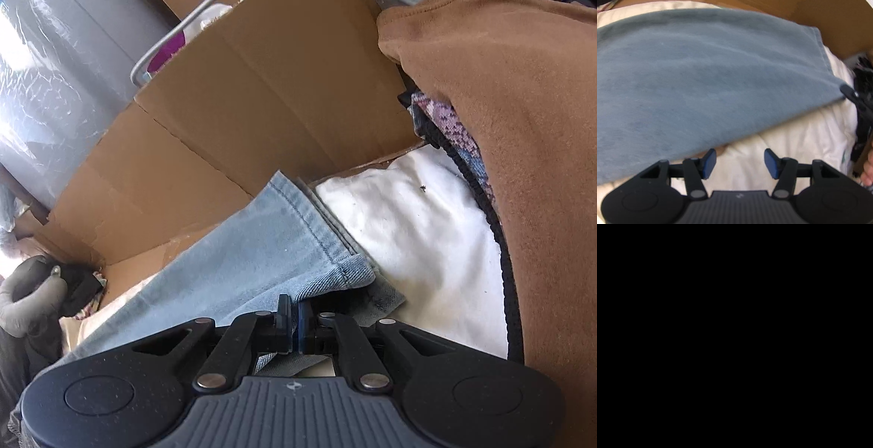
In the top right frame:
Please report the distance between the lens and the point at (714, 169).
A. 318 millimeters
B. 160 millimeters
B
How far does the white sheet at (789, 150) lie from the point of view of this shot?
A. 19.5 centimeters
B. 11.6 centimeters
A
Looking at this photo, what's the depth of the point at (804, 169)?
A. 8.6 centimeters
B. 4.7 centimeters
A
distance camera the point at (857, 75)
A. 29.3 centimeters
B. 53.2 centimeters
A
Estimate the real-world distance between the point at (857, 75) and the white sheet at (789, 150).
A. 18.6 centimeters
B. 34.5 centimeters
B
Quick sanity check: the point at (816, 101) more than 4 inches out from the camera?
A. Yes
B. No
A
